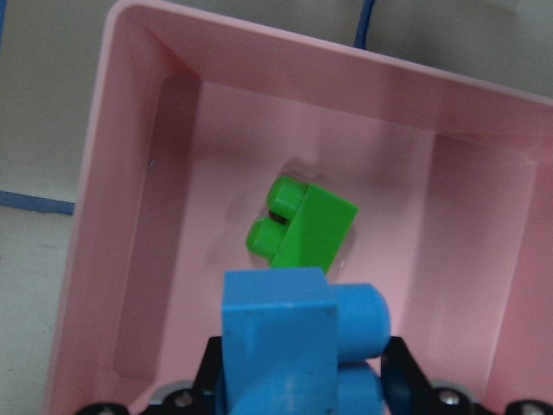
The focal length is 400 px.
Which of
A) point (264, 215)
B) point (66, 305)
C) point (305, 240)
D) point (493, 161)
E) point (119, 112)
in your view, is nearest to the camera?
point (66, 305)

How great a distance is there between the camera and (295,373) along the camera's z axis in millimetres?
130

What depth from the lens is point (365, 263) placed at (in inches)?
12.32

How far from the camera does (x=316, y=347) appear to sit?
0.129m

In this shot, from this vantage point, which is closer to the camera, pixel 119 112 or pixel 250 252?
pixel 119 112

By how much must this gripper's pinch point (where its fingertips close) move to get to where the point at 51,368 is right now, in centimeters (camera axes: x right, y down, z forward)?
(-12.0, 1.8, 2.9)

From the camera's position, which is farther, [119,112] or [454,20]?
[454,20]

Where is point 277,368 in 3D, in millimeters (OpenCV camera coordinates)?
(0, 51, 129)

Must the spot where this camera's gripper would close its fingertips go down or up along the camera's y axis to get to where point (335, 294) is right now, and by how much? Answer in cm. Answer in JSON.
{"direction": "up", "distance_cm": 2.7}

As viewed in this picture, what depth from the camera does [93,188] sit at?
19.3cm

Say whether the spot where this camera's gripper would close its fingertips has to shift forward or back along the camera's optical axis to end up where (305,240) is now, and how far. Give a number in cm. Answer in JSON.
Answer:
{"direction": "forward", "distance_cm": 10.9}

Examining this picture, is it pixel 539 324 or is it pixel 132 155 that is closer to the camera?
pixel 132 155

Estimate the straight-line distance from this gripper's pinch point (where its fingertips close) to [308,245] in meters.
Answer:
0.114

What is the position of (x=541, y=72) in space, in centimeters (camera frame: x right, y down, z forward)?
(21.0, -10.9, 31.8)

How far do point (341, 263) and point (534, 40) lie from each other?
0.765 feet

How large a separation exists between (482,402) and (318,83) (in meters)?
0.297

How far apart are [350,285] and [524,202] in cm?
25.0

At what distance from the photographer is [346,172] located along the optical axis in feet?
0.997

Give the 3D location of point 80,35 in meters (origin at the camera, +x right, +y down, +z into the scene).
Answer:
(-0.135, -0.118, 0.272)

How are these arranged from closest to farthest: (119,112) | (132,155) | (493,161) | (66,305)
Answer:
(66,305), (119,112), (132,155), (493,161)

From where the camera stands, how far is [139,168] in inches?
10.51

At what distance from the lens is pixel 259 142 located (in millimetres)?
292

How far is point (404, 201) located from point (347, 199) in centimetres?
4.6

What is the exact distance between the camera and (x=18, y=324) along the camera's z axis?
285 millimetres

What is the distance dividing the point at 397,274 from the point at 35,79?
0.977ft

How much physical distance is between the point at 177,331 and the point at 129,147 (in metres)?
0.141

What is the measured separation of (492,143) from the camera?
31.4 cm
